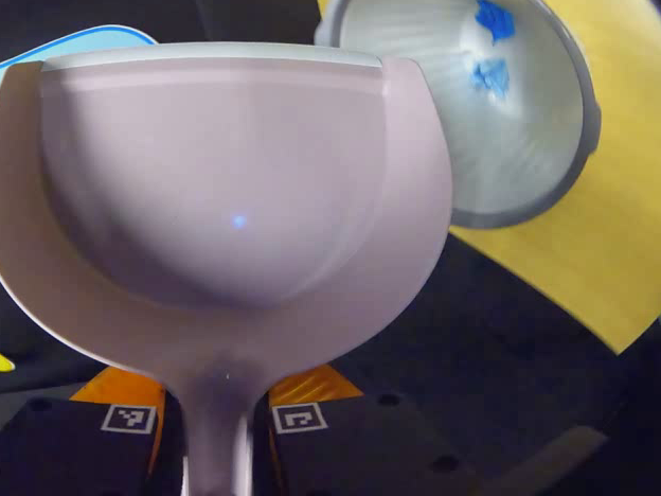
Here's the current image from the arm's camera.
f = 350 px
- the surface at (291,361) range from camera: 4.4 inches
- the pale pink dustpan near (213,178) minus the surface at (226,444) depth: 1.7 inches
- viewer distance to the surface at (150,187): 5.0 inches
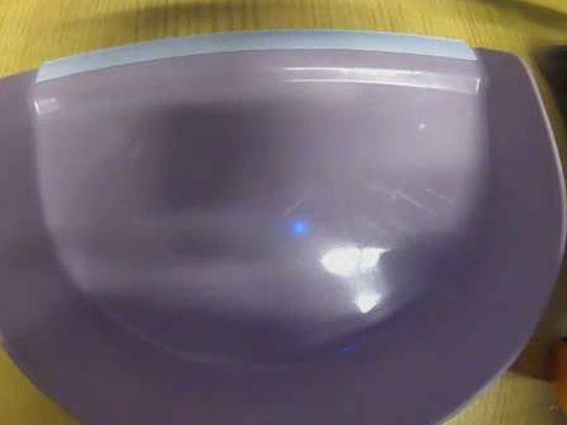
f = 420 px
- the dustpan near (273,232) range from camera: 5.8 inches
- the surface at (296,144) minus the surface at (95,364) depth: 1.4 inches
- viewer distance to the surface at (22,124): 5.6 inches
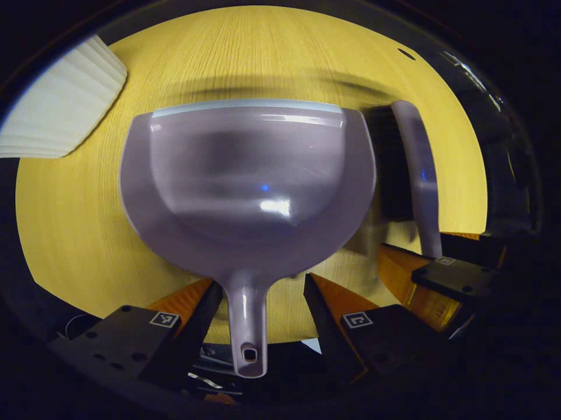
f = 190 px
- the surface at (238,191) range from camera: 5.5 inches
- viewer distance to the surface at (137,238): 5.3 inches
